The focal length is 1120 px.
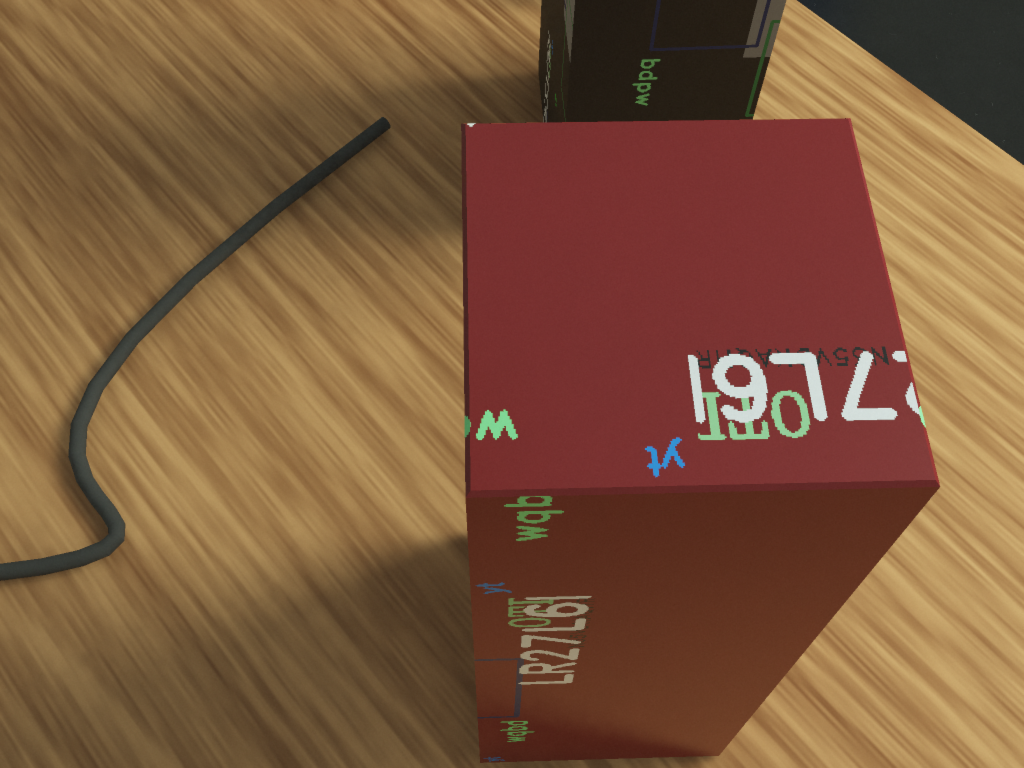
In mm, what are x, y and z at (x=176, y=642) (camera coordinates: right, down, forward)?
(-103, 79, 344)

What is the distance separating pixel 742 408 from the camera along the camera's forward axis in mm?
170

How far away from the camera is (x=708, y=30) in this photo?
33.5 centimetres

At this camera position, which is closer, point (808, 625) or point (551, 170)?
point (551, 170)

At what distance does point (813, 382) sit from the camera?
0.567 feet

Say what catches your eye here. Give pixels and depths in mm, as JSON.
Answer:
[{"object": "box", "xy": [671, 423], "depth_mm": 169}]

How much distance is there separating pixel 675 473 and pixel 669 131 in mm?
67

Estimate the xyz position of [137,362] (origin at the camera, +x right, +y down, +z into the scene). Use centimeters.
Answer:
(-13.2, -0.8, 39.4)

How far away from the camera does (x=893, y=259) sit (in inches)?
16.55

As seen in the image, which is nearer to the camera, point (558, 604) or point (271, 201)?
point (558, 604)

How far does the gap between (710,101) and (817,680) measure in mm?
185

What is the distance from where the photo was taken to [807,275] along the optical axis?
0.601 ft

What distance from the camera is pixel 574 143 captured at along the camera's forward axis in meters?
0.197

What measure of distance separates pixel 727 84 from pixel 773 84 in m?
0.121

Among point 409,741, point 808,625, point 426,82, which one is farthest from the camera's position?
point 426,82

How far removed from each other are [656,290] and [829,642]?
205 mm

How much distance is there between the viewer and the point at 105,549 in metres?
0.353

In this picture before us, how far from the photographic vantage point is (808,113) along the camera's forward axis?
457 mm
